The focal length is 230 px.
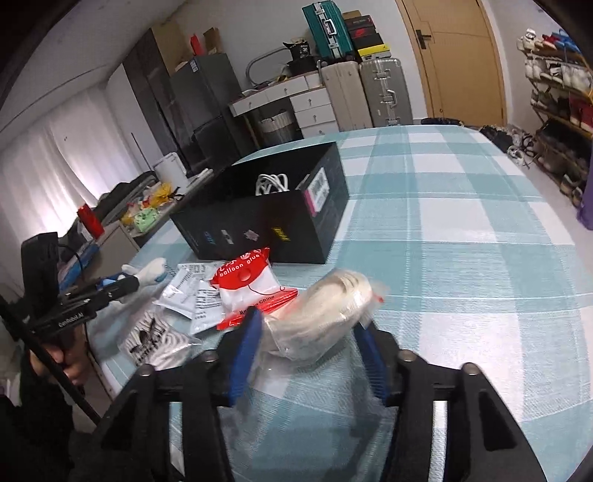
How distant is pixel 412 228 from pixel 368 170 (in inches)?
6.16

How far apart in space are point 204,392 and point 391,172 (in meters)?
0.329

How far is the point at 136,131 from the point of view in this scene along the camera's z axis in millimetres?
2209

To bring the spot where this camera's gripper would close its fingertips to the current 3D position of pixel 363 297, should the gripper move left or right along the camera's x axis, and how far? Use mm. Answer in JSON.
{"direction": "right", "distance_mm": 27}

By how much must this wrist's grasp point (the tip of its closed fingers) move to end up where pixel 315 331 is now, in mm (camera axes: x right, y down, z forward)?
(3, 1, -18)

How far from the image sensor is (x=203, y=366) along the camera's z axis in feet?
0.230

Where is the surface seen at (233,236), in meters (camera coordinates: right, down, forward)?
(-0.073, -0.020, 0.216)

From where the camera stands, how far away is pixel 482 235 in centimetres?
16.4

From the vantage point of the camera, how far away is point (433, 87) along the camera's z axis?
1477 millimetres

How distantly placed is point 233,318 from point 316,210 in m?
0.105

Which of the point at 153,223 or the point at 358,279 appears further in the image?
the point at 153,223

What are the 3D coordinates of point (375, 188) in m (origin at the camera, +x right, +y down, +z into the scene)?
(0.088, -0.088, 0.274)

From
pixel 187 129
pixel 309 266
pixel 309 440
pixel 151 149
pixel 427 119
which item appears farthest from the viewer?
pixel 151 149

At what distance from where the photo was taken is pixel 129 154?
2.423m

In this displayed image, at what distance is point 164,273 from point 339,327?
8.28 inches

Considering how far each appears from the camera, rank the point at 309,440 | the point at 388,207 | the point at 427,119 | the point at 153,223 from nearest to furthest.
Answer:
the point at 309,440
the point at 388,207
the point at 153,223
the point at 427,119

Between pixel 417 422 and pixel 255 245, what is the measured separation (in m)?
0.195

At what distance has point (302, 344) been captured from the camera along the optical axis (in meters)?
0.116

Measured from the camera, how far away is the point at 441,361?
0.109m

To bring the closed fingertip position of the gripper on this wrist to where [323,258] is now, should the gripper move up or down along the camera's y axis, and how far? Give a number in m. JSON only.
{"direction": "up", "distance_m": 0.035}

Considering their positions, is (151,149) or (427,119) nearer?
(427,119)

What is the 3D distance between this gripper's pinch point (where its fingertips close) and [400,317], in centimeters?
6.3

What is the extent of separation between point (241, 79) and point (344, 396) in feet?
9.340

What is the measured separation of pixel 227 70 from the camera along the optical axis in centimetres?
176.1

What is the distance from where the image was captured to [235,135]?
2049 millimetres

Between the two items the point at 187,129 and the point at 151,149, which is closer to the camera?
the point at 187,129

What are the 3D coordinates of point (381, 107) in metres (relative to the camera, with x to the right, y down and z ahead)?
(0.589, -1.194, 1.464)
